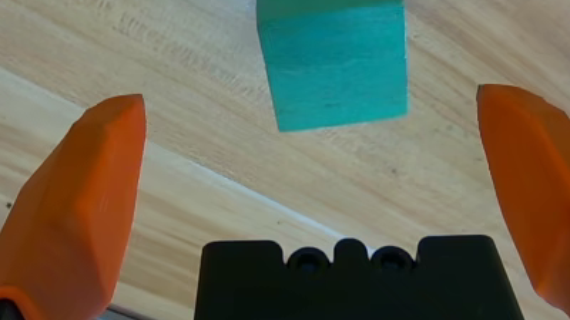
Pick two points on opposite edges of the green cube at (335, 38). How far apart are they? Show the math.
Real span ≈ 4.0 cm
Edges: (261, 49), (405, 29)
Span in pixels = √((405 − 261)² + (49 − 29)²) = 145 px
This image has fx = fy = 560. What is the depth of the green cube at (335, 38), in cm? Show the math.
Distance = focal length × real span ÷ span in pixels = 560 × 4.0 ÷ 145 = 15.4 cm
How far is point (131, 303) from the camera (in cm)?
29.1
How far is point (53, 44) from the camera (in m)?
0.201
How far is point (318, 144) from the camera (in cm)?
23.0
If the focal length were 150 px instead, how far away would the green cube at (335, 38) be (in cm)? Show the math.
Distance = focal length × real span ÷ span in pixels = 150 × 4.0 ÷ 145 = 4.1 cm
